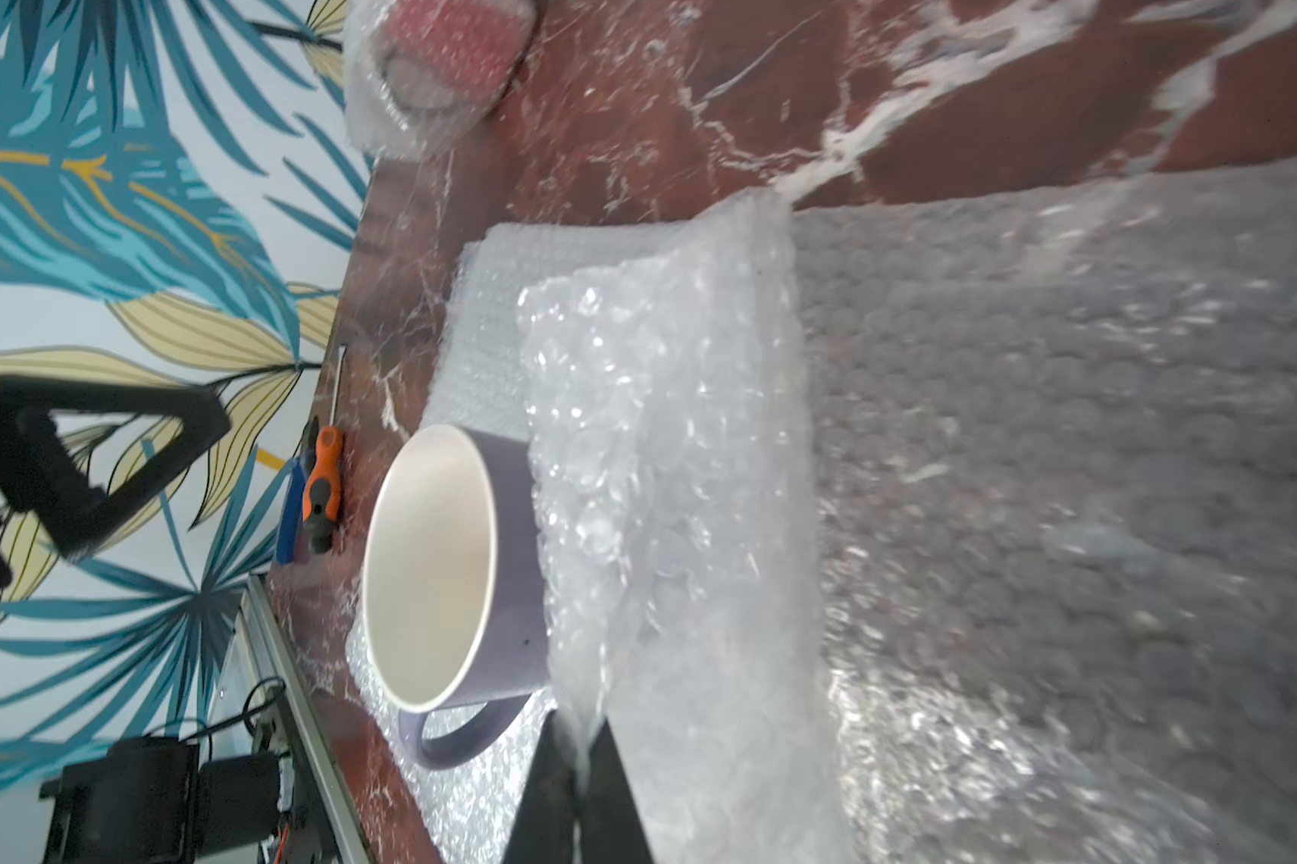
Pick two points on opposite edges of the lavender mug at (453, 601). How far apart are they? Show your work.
Real span ~ 12.9 cm
Opposite edges: (447, 425), (459, 764)
Span in pixels = sqrt((459 - 447)**2 + (764 - 425)**2) = 339 px
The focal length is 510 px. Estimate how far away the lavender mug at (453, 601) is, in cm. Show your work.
Distance = focal length * real span / span in pixels = 510 * 12.9 / 339 = 19.4 cm
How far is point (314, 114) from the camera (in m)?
0.61
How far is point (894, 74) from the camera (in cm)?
17.5
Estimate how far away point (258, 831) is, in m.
0.40
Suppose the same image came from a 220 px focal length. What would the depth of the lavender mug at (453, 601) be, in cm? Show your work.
Distance = focal length * real span / span in pixels = 220 * 12.9 / 339 = 8.4 cm
